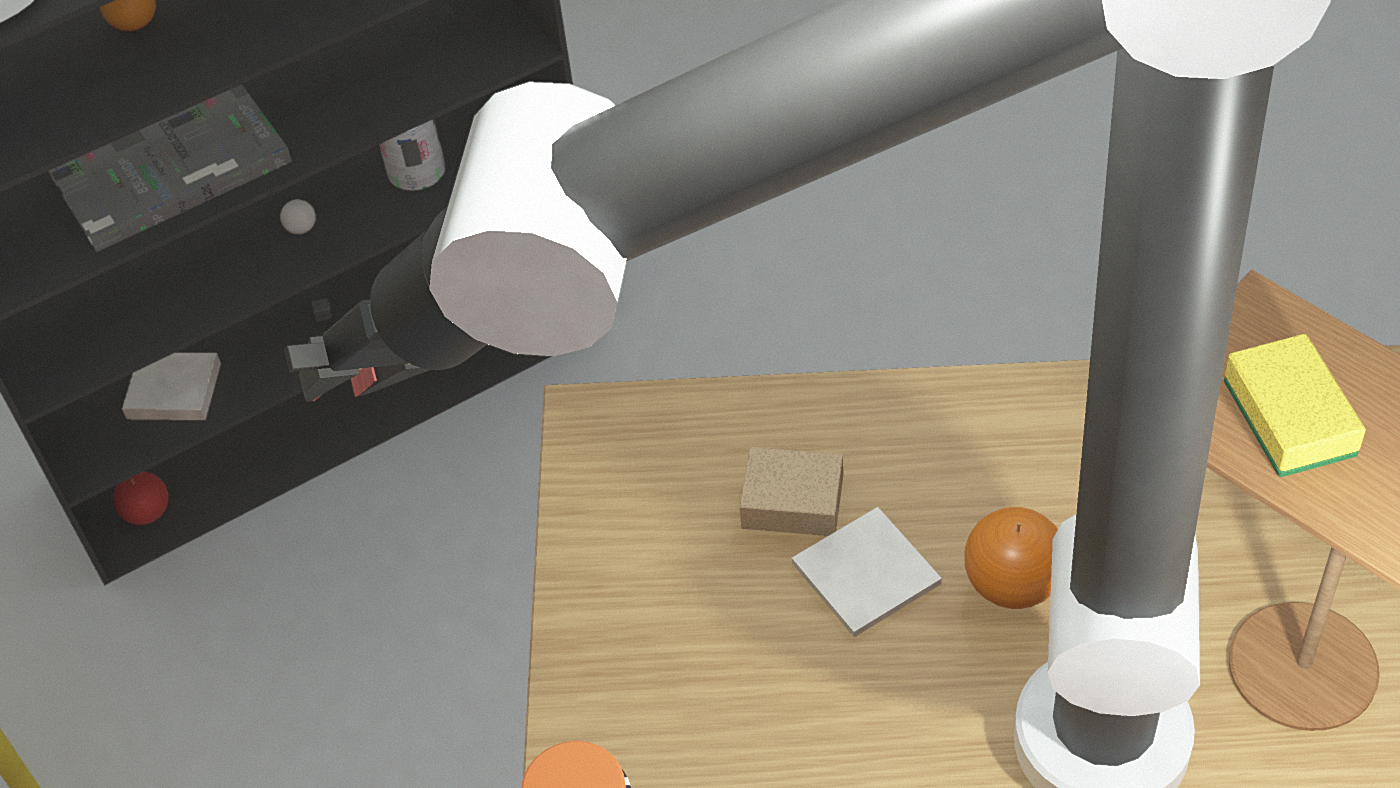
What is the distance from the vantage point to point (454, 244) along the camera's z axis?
1045 mm

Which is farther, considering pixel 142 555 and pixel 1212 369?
pixel 142 555

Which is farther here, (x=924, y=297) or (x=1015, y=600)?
(x=924, y=297)

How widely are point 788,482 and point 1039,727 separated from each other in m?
0.297

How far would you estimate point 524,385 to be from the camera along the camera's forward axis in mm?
2833

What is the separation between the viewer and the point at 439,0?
8.405 feet

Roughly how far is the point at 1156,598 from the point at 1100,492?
0.112 meters

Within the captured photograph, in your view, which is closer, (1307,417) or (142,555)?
(1307,417)

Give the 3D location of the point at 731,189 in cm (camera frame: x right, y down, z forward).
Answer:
(1.6, -10.3, 102.9)

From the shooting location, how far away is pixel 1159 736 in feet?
4.962

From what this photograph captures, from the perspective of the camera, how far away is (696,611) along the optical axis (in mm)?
1649

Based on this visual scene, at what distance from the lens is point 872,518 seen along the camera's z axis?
5.521 ft

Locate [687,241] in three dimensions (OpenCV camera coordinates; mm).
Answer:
(-18, -222, 2981)

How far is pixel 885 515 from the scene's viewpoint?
1.684 meters

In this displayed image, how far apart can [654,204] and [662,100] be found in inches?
2.07

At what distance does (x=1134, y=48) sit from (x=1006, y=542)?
0.697m

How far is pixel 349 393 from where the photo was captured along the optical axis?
2836mm

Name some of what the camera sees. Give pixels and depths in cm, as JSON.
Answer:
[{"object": "box", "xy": [791, 491], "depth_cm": 167.7}]
